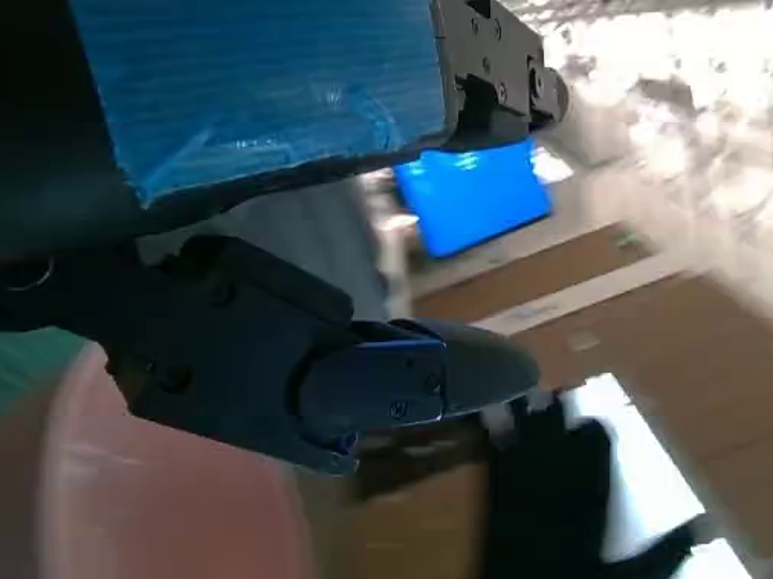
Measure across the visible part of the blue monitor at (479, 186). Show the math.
True span ≈ 31.0 cm
Edges: (415, 212), (532, 165)
Span in the image = √((532 − 415)² + (212 − 165)²) = 126 px
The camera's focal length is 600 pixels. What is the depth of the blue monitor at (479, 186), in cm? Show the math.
Depth = focal length × true span / span in the image = 600 × 31.0 / 126 = 147.6 cm
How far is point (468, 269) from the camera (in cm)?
499.6
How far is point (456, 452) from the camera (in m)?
3.04
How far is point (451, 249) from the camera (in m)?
1.57
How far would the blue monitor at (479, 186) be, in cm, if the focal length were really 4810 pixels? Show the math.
Depth = focal length × true span / span in the image = 4810 × 31.0 / 126 = 1183.4 cm
